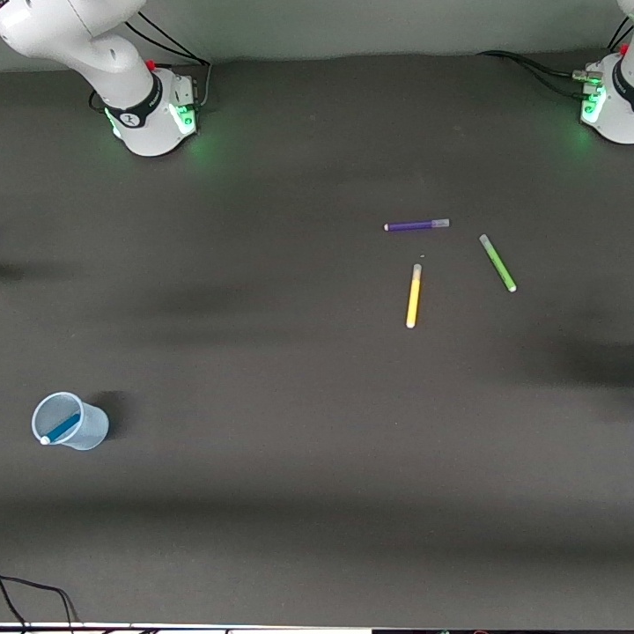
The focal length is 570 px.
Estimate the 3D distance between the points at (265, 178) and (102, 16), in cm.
40.7
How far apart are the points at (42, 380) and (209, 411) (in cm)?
33.3
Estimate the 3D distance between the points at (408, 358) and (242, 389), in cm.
31.6
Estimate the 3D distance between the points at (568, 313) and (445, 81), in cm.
59.6
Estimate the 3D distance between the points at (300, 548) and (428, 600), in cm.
22.8
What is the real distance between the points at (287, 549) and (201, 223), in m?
0.672
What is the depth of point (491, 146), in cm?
123.8
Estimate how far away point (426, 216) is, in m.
1.189
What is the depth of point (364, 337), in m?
1.104
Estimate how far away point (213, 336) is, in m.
1.114
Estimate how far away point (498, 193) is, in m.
1.198
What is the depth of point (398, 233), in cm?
117.4
